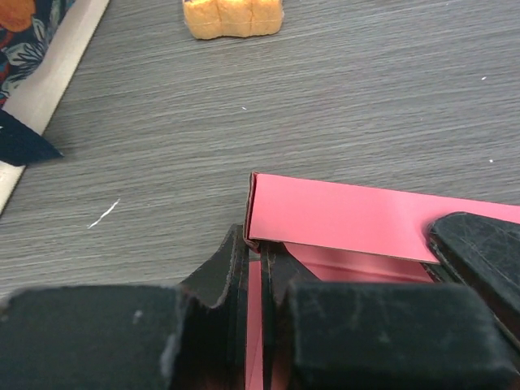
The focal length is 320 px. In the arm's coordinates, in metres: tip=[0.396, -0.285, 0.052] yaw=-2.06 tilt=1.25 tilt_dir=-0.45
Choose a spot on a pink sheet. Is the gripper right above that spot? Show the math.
Pink sheet: at (353, 233)
Where the gripper would land: (253, 235)
Gap right in the picture: about 0.036 m
Gap up in the picture: about -0.012 m
Picture right, in the arm's axes = (cos(yaw), sin(yaw)) = (cos(-2.06), sin(-2.06)) = (-0.470, -0.883)
Picture up, in the arm's axes = (-sin(yaw), cos(yaw)) = (0.883, -0.470)
Move = gap right * picture right + gap up * picture up = 0.036 * (-0.470, -0.883) + (-0.012) * (0.883, -0.470) = (-0.028, -0.026) m
Target = tip + move = (0.396, -0.285) + (-0.028, -0.026) = (0.368, -0.311) m
Distance to move = sqrt((-0.028)^2 + (-0.026)^2) = 0.038 m
Lined up (within 0.02 m)? 0.038 >= 0.02, so no
